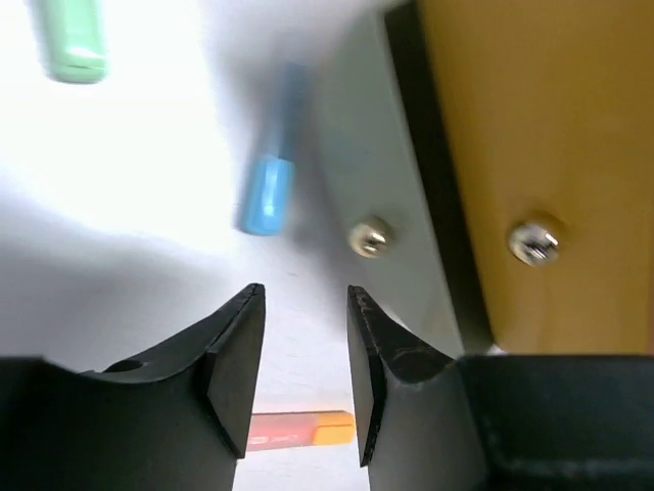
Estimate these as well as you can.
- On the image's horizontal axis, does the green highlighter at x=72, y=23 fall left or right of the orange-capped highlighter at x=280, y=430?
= left
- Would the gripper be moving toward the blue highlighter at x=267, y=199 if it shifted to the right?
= no
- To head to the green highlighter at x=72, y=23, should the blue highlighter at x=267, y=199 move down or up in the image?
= up
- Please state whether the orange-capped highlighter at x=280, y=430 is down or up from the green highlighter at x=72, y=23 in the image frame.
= down
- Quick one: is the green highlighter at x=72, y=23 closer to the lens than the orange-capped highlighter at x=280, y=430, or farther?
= closer
